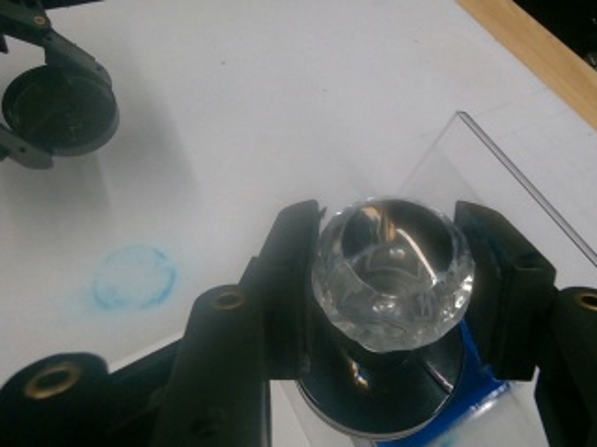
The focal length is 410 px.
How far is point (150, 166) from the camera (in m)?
0.30
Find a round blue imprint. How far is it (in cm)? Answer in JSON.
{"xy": [135, 274], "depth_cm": 25.4}
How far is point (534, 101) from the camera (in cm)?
37.8
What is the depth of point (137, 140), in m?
0.31
